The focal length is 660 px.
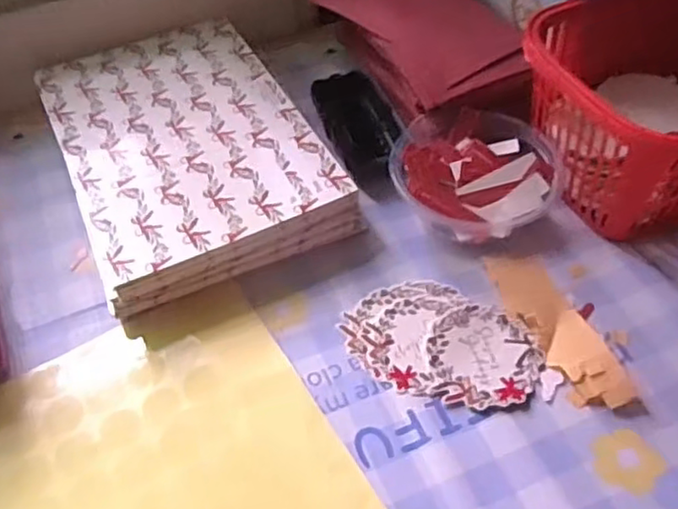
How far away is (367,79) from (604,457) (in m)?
0.343

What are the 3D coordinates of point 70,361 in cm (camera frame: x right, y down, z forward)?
(-17.6, 7.0, 42.3)

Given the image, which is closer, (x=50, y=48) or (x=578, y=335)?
(x=578, y=335)

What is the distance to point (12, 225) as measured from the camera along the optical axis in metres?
0.496

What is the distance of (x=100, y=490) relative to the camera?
363 millimetres

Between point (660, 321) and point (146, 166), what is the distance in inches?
14.31

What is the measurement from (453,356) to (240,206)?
0.172 metres

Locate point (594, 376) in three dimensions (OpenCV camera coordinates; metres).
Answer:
(0.150, 0.072, 0.394)

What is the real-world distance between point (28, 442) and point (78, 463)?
1.51 inches

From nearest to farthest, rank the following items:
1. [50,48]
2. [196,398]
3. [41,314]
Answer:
[196,398] → [41,314] → [50,48]

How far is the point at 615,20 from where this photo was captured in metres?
0.476

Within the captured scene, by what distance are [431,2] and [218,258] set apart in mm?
289

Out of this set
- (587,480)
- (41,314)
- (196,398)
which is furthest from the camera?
(41,314)

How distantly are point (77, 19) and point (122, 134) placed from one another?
0.153 metres

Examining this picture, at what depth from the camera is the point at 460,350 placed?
1.351 ft

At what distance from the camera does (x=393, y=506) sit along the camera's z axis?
358mm

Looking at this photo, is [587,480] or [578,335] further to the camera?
[578,335]

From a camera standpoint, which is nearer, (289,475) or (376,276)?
(289,475)

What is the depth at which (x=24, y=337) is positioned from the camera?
0.431 metres

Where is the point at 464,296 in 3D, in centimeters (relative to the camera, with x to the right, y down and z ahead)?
(8.3, 2.8, 43.8)

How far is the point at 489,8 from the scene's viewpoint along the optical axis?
0.551 metres

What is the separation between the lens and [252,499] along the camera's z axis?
1.187ft

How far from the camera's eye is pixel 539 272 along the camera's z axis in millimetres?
452
